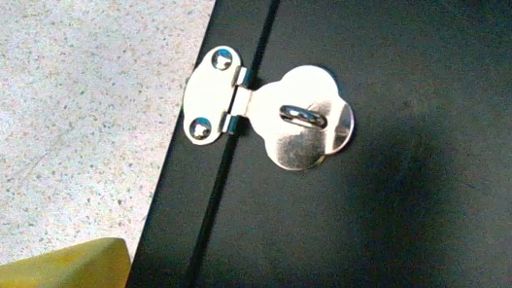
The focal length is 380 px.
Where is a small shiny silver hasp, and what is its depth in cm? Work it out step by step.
Pixel: (269, 116)
Edge pixels: (185, 92), (353, 129)
Span in the image = sqrt((353 - 185)**2 + (129 - 92)**2) = 172 px
Real span ~ 3.9 cm
Distance from the camera = focal length * real span / span in the image = 380 * 3.9 / 172 = 8.6 cm
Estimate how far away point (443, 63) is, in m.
0.079
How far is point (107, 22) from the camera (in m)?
0.316
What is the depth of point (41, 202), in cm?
30.2
